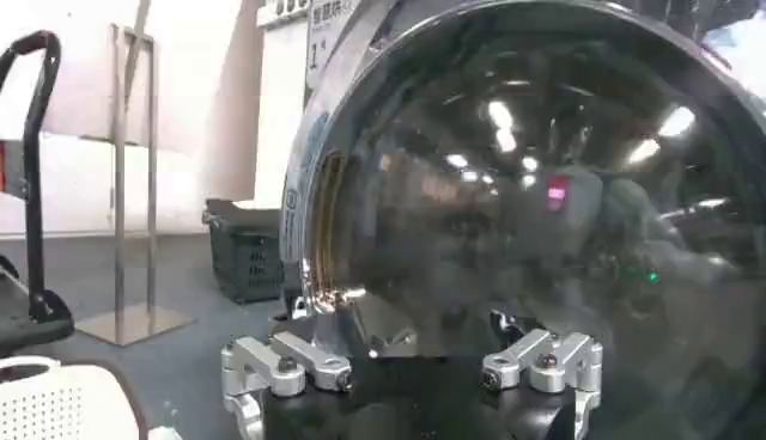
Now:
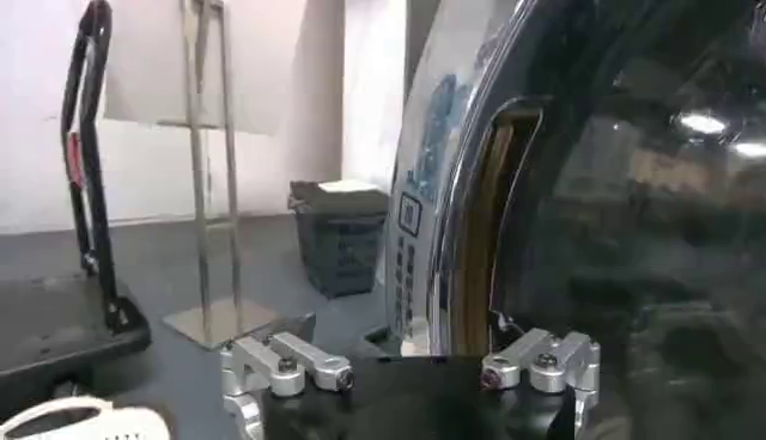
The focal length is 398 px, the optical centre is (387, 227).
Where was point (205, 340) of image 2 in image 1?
[116, 339]
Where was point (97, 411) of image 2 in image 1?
[44, 368]
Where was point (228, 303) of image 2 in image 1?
[141, 307]
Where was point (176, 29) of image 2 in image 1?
[108, 56]
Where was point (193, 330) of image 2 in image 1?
[104, 332]
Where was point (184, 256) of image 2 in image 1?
[87, 268]
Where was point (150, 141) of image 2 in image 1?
[49, 152]
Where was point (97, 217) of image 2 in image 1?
[32, 216]
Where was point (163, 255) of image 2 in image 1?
[62, 267]
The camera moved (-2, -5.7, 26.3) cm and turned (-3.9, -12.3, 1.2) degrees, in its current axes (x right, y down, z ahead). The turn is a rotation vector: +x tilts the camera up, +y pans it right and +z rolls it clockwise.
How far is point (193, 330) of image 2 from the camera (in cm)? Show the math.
In image 1: (104, 332)
Lens distortion: small
Corrected for the turn = (104, 332) rotated by (3.9, 12.3, -1.2) degrees = (222, 298)
Disparity in y = 298 - 330 = -32 px
Pixels from centre = 298 - 227 = 71 px
Depth = (focal length * move down - pixels from centre * move ahead) / disparity = (398 * (-5.7) - 71 * 26.3) / (-32) = (-2268.6 - 1867.3) / (-32) = -4135.9 / (-32) = 129.2 cm
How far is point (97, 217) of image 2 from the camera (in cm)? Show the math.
In image 1: (32, 216)
Lens distortion: small
Corrected for the turn = (32, 216) rotated by (3.9, 12.3, -1.2) degrees = (161, 198)
Disparity in x = 161 - 97 = 64 px
Pixels from centre = 161 - 387 = -226 px
Depth = (focal length * move right - pixels from centre * move ahead) / disparity = (398 * (-2) - (-226) * 26.3) / 64 = (-796 - (-5943.8)) / 64 = 5147.8 / 64 = 80.4 cm
